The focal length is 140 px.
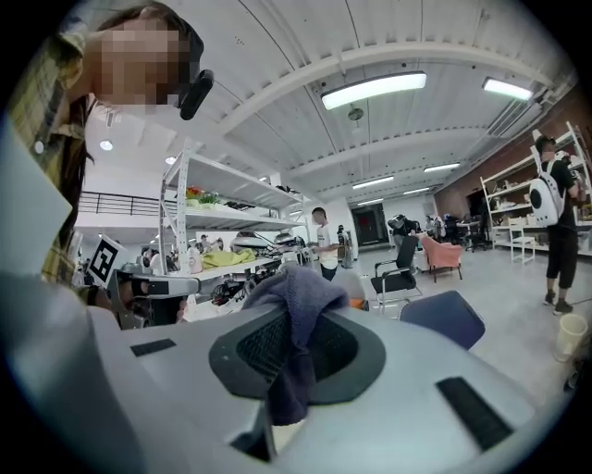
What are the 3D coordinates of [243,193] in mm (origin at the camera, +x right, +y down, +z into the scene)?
(-729, -515, 1691)

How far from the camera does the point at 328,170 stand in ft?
11.688

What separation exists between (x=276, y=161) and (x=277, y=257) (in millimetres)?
2286

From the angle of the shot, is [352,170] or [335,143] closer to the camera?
[335,143]

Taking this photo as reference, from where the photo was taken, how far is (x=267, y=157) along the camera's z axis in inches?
101.19

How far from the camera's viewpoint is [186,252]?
70.8 cm

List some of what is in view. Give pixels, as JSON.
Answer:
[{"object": "dark blue cloth", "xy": [298, 294]}]

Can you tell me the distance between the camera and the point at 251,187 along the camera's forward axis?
1.561 metres

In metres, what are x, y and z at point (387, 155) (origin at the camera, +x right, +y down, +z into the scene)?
(2.169, -1.944, 2.887)

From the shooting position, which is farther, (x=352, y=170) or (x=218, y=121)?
(x=352, y=170)

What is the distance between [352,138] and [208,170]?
101.43 inches

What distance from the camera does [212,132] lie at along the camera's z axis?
4.913 ft

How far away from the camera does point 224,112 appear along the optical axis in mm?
1382

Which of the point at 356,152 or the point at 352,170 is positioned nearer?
the point at 356,152

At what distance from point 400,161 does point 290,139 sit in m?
3.210

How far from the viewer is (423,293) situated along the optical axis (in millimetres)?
1706

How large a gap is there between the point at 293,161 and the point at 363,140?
157.2cm

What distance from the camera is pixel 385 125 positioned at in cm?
191.3
